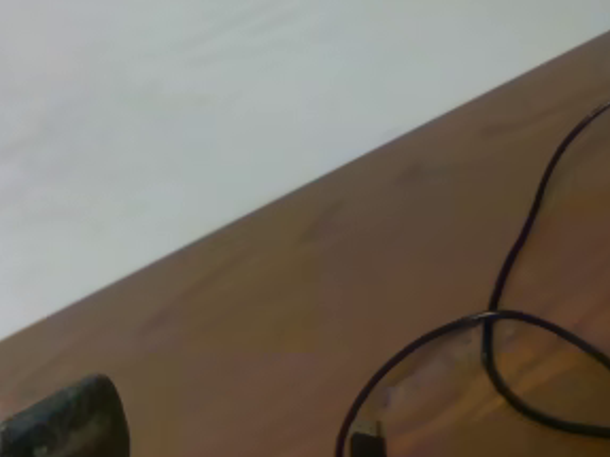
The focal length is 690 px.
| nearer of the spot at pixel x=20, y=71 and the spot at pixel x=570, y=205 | spot at pixel x=570, y=205 |
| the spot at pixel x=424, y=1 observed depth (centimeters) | 56.1 |
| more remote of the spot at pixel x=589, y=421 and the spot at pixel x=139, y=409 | spot at pixel x=139, y=409 |
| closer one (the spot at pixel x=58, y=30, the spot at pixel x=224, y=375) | spot at pixel x=224, y=375 |
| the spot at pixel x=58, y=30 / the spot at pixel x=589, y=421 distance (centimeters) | 46.3 |
